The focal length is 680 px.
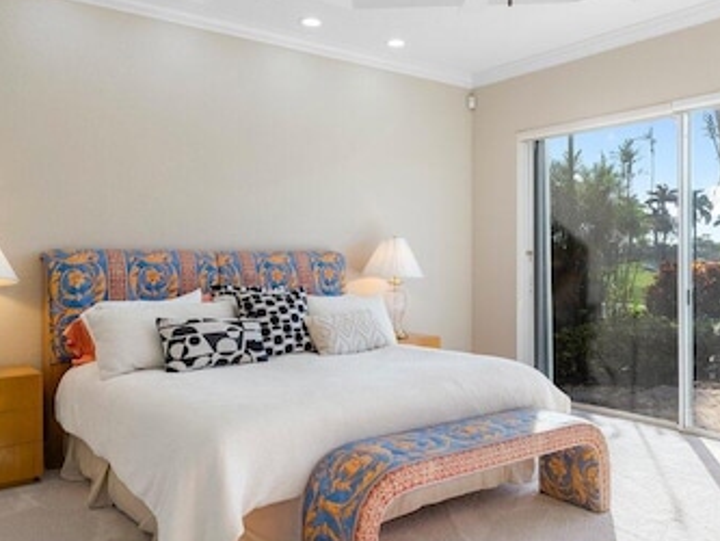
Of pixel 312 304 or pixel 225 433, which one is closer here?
pixel 225 433

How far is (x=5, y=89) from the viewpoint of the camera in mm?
3969

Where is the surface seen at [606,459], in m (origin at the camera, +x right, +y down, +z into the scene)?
(1.16, 0.88, 3.13)

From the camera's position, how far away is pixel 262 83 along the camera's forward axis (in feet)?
16.0

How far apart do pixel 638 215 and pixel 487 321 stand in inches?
64.3

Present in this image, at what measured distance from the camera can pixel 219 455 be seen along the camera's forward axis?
96.2 inches

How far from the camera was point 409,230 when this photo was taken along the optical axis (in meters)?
5.63

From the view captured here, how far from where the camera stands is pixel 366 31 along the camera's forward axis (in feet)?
15.7

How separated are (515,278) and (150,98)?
3.10m

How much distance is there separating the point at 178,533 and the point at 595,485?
1.83 meters

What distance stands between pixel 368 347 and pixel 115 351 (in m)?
1.39

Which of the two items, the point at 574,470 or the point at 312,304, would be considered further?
the point at 312,304

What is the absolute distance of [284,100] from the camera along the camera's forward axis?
4964mm

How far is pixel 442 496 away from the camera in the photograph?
3.17 metres

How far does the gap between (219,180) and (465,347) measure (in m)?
2.62

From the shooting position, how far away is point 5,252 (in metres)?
3.98

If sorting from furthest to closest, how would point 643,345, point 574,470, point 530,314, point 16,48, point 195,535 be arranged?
point 530,314, point 643,345, point 16,48, point 574,470, point 195,535

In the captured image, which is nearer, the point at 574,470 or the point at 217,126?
the point at 574,470

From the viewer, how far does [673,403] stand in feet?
15.0

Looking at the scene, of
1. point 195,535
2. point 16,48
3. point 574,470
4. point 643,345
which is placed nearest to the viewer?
point 195,535

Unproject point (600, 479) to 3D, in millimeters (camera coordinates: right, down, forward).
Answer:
(1115, 962, 3104)

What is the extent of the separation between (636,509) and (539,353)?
101 inches

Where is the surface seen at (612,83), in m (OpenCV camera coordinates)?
(1.85, -1.37, 4.78)
